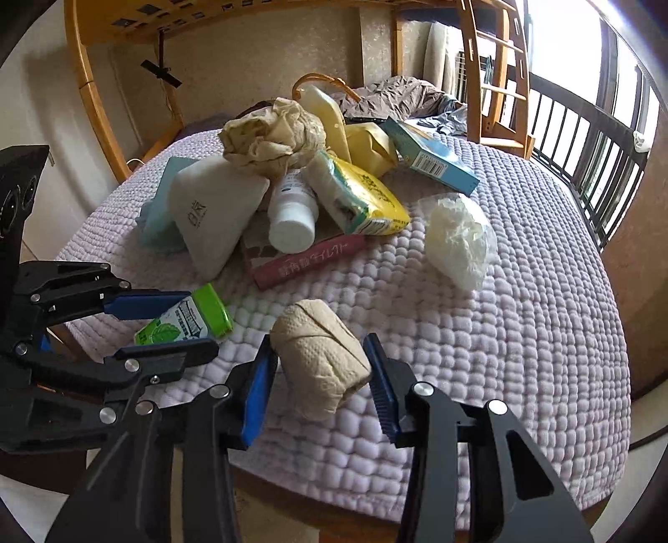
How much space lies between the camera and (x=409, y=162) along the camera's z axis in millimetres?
199

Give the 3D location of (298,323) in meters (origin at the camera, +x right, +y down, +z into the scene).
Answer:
(-0.010, 0.016, 0.105)

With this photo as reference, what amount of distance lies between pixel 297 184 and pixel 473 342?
0.481 ft

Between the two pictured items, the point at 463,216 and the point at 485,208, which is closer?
the point at 463,216

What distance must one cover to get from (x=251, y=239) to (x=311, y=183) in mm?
57

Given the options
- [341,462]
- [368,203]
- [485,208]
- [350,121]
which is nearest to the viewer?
[341,462]

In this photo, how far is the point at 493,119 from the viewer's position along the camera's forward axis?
115.9 centimetres

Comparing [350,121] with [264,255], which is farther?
[350,121]

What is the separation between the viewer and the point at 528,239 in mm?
183

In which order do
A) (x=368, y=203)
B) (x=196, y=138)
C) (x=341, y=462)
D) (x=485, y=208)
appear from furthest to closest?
(x=196, y=138)
(x=485, y=208)
(x=368, y=203)
(x=341, y=462)

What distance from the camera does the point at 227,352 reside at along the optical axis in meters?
0.152

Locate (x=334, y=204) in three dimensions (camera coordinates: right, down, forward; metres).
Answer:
(0.007, -0.047, 0.148)

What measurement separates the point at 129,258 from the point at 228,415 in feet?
0.811

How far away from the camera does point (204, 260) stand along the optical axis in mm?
177

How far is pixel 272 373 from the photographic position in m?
0.103

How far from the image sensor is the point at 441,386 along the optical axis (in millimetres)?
124

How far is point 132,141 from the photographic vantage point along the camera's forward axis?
1680mm

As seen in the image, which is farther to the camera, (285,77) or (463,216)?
(285,77)

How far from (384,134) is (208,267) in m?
0.198

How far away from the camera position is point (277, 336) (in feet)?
0.352

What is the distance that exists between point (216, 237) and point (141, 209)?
0.537ft

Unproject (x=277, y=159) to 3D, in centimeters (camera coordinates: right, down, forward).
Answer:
(-2.8, -7.8, 14.6)

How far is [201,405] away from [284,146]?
0.131 metres
